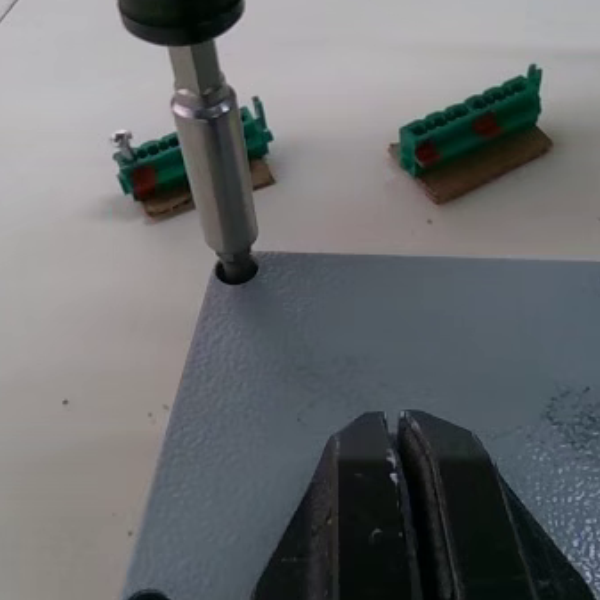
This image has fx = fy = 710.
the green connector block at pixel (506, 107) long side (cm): 5
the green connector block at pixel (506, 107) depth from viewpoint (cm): 21
